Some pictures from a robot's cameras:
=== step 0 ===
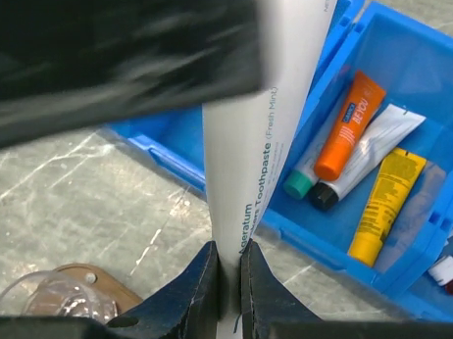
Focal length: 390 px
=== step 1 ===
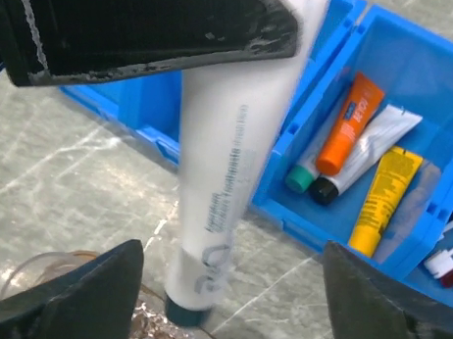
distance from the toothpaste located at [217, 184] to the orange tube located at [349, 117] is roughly 321 millimeters
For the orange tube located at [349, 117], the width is 33 millimeters.
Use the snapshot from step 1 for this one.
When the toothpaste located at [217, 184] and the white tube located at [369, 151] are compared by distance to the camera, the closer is the toothpaste.
